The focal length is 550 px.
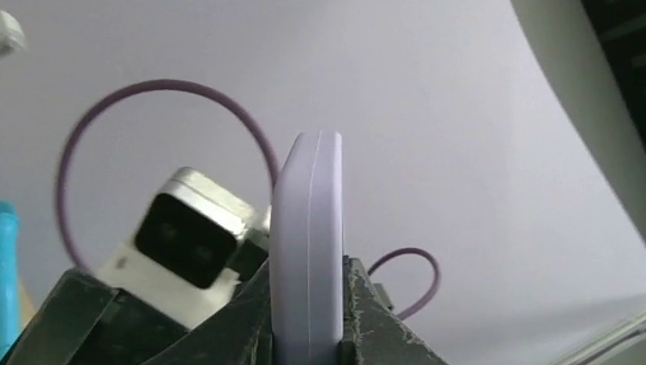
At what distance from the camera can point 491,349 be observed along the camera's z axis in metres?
0.89

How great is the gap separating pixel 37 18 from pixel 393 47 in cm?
55.7

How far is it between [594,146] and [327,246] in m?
2.57

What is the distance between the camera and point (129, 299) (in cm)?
23.3

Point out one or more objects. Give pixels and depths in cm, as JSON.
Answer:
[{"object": "lilac soft-edged phone case", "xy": [308, 233], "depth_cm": 9.2}]

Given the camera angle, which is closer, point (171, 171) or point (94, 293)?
point (94, 293)

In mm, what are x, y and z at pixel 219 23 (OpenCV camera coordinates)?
(-164, -253, 871)

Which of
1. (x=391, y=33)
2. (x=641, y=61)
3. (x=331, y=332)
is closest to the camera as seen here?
(x=331, y=332)

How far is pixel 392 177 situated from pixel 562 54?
182.6 cm

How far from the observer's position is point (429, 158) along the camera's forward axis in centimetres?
90.5

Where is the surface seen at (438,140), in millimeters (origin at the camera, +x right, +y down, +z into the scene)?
(194, -71, 910)

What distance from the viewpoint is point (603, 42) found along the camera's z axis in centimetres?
239.8

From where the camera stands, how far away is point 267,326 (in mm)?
95

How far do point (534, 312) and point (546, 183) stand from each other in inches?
8.63

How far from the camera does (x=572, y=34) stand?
236.8 cm

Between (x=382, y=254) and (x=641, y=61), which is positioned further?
(x=641, y=61)

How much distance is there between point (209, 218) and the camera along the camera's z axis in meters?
0.23

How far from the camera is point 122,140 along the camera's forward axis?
0.84m
